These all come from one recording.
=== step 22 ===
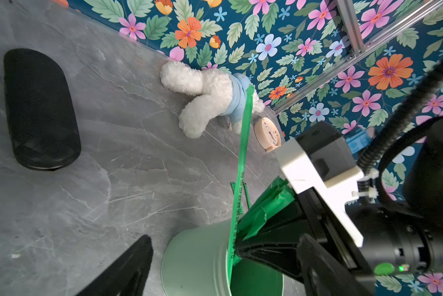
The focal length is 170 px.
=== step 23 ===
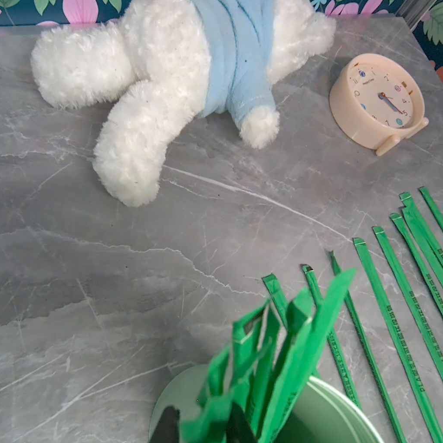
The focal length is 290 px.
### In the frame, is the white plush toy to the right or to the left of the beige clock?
left

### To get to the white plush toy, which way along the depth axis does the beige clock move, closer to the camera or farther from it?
closer

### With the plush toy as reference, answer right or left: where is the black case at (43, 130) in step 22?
left

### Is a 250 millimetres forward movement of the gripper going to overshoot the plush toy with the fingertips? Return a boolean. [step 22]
False

